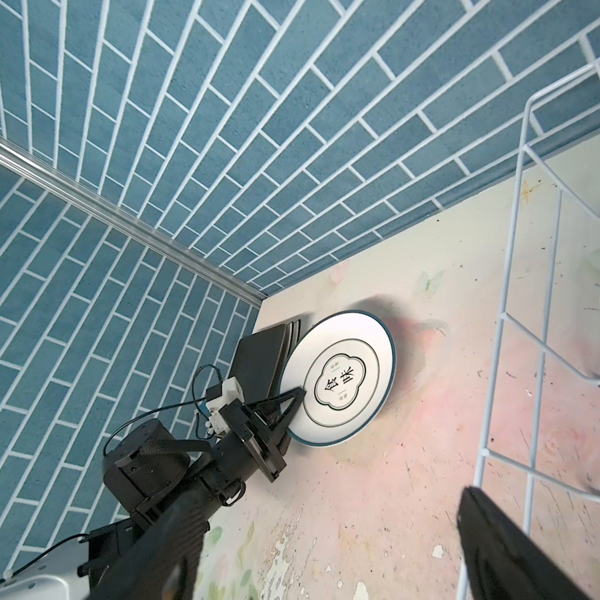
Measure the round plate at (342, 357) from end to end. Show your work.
Physical size ≈ 17.6 cm
Edges: (304, 443), (369, 314)
Size in the image = √((369 - 304)² + (443 - 314)²) = 144 px
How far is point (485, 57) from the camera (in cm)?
35.4
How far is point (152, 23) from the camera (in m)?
0.404
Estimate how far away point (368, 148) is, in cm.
48.1
